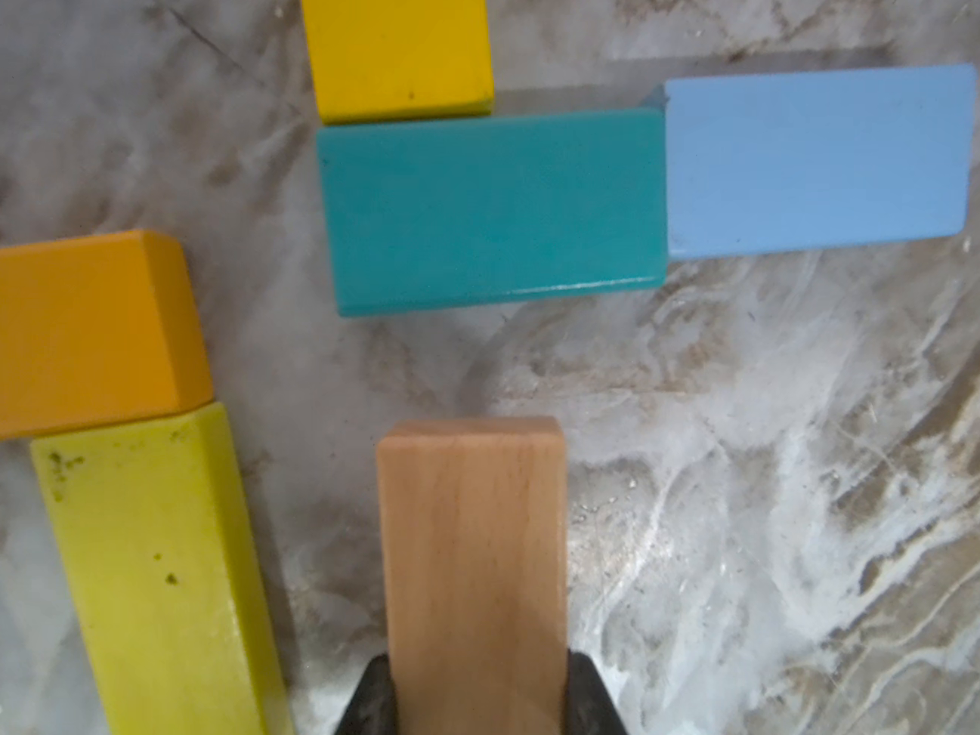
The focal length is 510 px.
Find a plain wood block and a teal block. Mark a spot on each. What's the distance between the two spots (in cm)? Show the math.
Plain wood block: at (473, 478), depth ≈ 7.7 cm
Teal block: at (473, 211), depth ≈ 8.7 cm
Difference across the image ≈ 4.1 cm
Depth difference = 8.7 − 7.7 = 1.0 cm
Total distance = √(difference across the image² + depth difference²) = √(4.1² + 1.0²) = 4.2 cm
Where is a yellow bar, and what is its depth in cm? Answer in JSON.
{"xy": [140, 484], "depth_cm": 9.0}
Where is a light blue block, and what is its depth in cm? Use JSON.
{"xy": [826, 157], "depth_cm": 9.3}
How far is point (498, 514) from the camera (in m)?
0.08
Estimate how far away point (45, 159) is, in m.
0.09
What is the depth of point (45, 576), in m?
0.10
